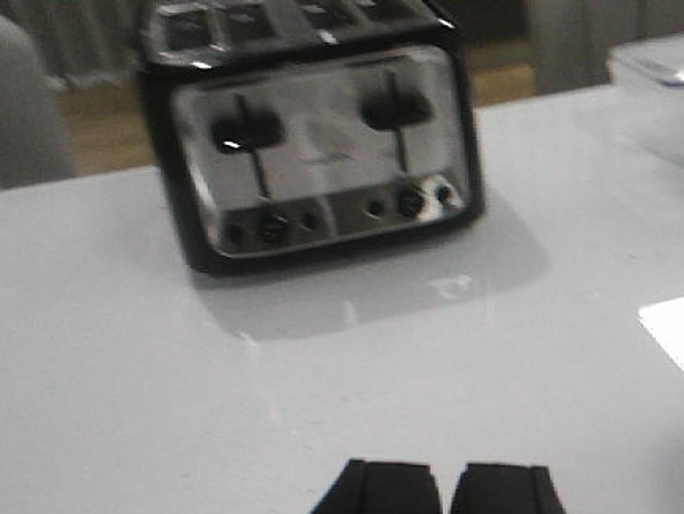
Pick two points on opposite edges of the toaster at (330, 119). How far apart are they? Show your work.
Actual size ≈ 24.7 cm
Opposite edges: (151, 143), (472, 100)
Size in pixels = √((472 − 151)² + (143 − 100)²) = 324 px
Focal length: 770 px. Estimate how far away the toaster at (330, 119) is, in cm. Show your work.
Depth = focal length × actual size ÷ size in pixels = 770 × 24.7 ÷ 324 = 58.7 cm
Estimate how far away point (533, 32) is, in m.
1.657
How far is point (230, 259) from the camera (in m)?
0.632
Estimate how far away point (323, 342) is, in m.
0.575
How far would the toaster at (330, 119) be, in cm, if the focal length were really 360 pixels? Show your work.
Depth = focal length × actual size ÷ size in pixels = 360 × 24.7 ÷ 324 = 27.4 cm
